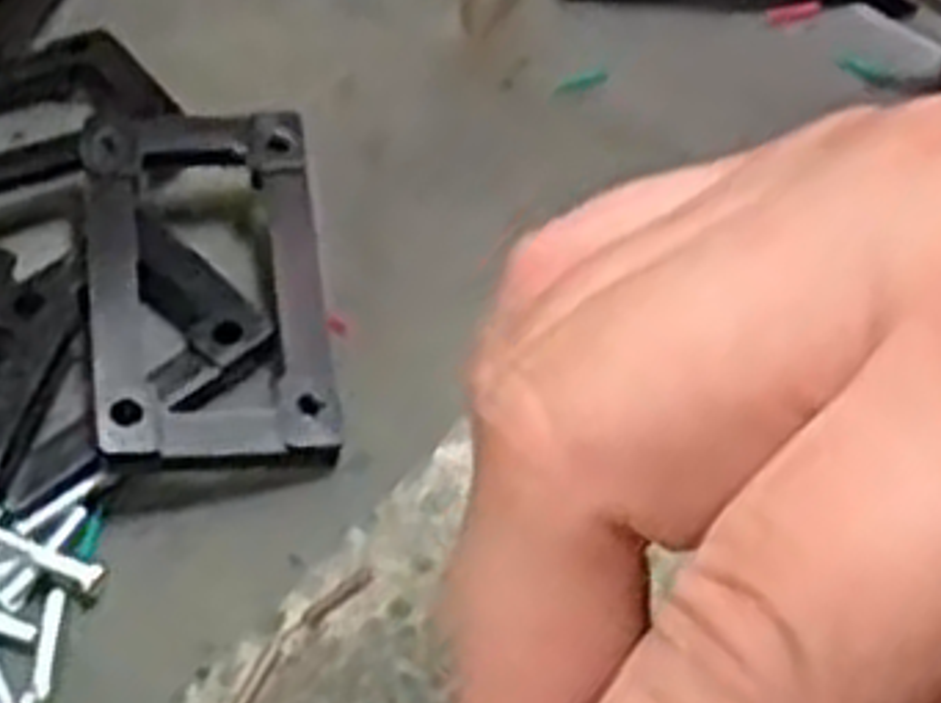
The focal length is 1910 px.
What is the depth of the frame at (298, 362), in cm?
33.5
